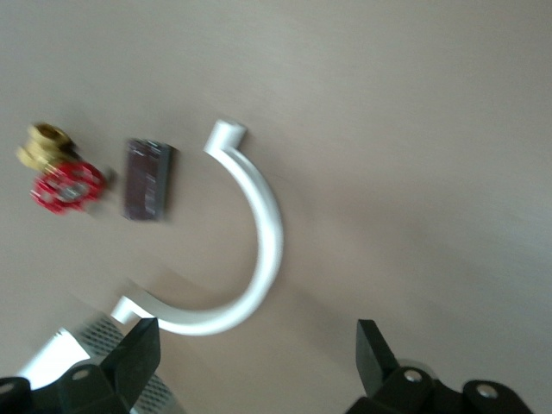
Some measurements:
More than 7 centimetres wide: is that true of the dark brown electrolytic capacitor?
No
What's the physical length of the dark brown electrolytic capacitor?
About 6 centimetres.
